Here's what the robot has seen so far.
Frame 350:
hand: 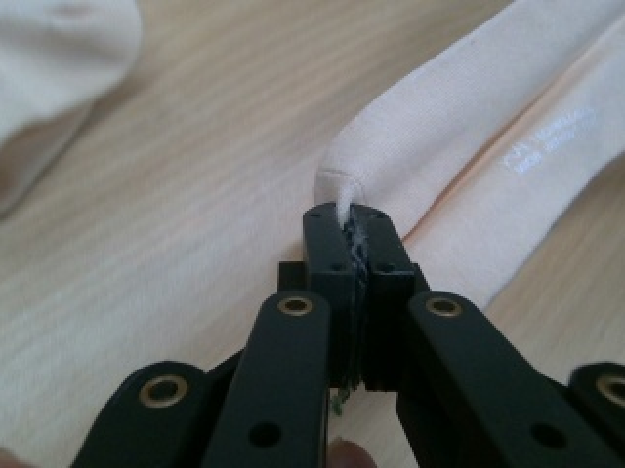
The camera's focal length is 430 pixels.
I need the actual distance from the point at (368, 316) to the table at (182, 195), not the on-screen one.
79 millimeters
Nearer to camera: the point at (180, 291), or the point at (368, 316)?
the point at (368, 316)
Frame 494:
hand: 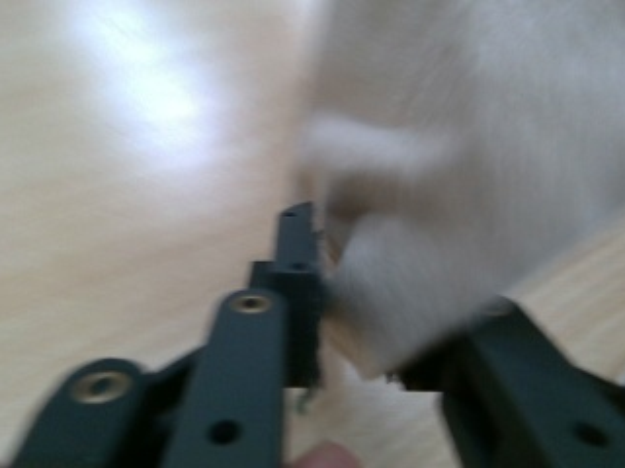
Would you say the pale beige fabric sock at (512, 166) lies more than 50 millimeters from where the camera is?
yes
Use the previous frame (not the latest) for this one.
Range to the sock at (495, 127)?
123 millimeters
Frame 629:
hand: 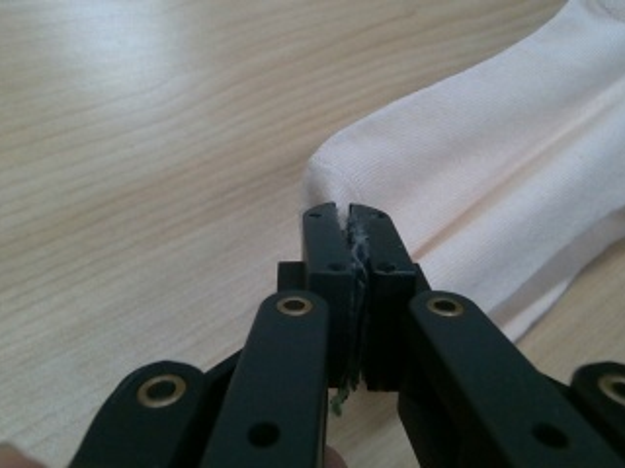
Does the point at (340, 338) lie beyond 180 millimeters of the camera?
no
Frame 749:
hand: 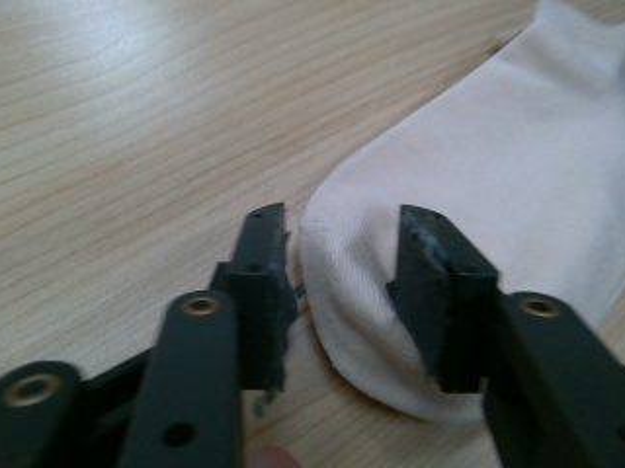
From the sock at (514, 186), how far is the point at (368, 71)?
69 millimeters
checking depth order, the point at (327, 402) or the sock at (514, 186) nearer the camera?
the point at (327, 402)
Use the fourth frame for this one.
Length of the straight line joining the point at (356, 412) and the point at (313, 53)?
126 millimeters
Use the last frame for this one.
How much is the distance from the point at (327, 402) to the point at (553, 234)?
76 millimeters
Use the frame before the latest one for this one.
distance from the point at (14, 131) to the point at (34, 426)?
111 millimeters
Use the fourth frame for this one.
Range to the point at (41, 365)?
59 millimeters
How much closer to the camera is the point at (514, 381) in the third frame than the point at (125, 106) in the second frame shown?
135 millimeters
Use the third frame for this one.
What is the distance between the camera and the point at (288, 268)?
97 millimeters
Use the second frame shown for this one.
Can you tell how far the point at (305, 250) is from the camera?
86 millimeters
